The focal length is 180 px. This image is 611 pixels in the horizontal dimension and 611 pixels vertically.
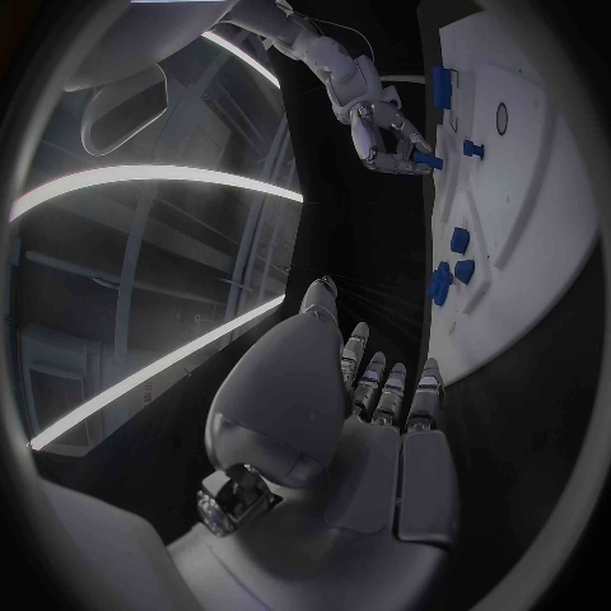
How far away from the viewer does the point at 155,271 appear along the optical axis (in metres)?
1.523

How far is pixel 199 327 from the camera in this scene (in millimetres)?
2139

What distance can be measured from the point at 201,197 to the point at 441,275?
2536mm

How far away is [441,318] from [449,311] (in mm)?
34

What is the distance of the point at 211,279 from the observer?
214.2 centimetres

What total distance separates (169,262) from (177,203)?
603 mm

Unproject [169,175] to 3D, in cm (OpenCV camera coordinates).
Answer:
(-112.2, -85.0, 97.6)

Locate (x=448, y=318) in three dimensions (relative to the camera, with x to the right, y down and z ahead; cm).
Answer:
(17.3, 1.3, 17.2)

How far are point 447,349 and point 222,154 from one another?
10.045 ft

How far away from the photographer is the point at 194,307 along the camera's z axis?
2.025m

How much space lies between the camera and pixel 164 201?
1483 mm

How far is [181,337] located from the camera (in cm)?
196.5

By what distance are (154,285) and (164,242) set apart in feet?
1.395

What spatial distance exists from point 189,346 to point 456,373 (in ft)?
5.792

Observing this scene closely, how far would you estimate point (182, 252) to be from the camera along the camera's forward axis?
1.710m

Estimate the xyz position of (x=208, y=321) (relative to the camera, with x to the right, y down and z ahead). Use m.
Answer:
(-1.433, 0.178, 2.223)

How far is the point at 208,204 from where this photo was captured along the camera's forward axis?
193.5 centimetres

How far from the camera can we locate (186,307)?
194.2cm
